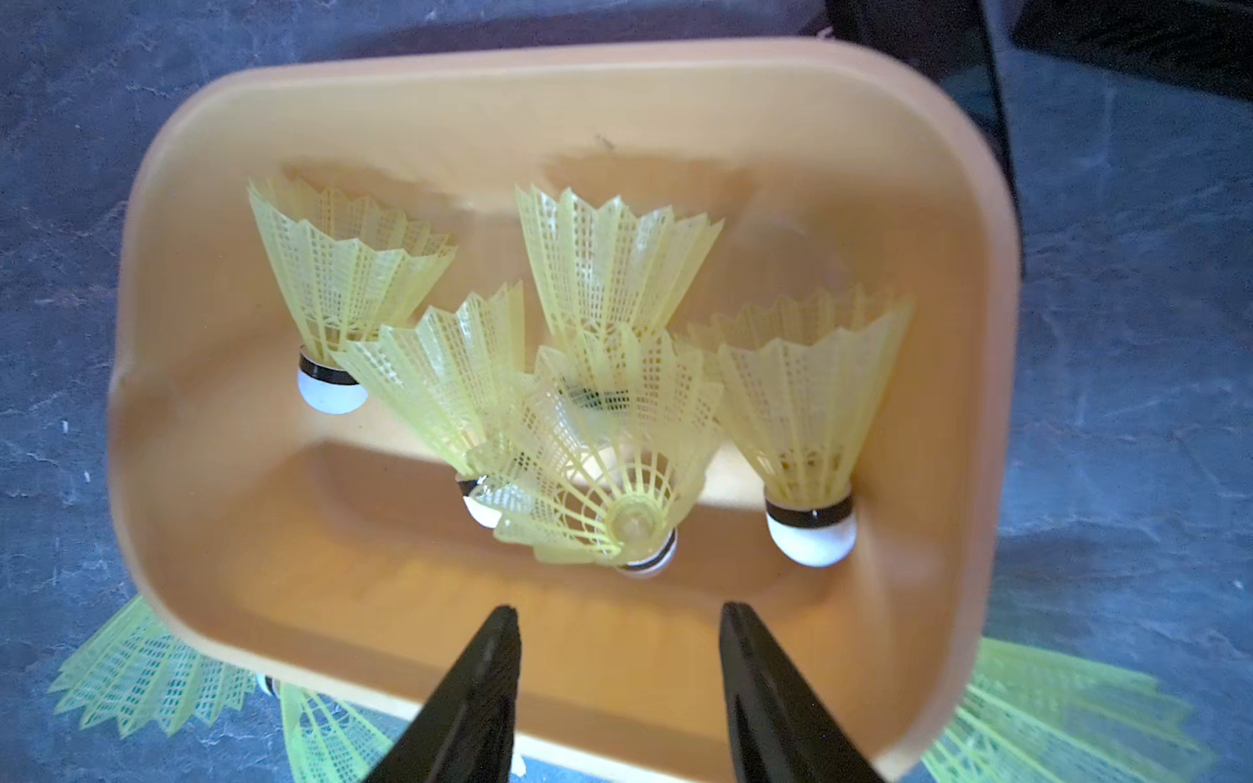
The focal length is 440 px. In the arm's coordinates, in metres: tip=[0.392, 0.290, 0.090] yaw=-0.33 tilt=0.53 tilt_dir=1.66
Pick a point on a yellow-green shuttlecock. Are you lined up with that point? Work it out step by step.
Yellow-green shuttlecock: pixel (615, 265)
Where the gripper would land: (664, 536)
Error right in the image ≈ -0.007 m
Error up in the image ≈ 0.081 m
Image right, in the arm's axes = (cos(yaw), sin(yaw)) = (cos(-0.33), sin(-0.33)) = (0.946, -0.324)
Image up, in the arm's axes = (-sin(yaw), cos(yaw)) = (0.324, 0.946)
Move = error right * image right + error up * image up = -0.007 * (0.946, -0.324) + 0.081 * (0.324, 0.946) = (0.020, 0.079) m
New position = tip + move = (0.392, 0.290) + (0.020, 0.079) = (0.412, 0.369) m
Distance to move = sqrt(0.020^2 + 0.079^2) = 0.081 m
Lined up (within 0.02 m)? 0.081 >= 0.02, so no
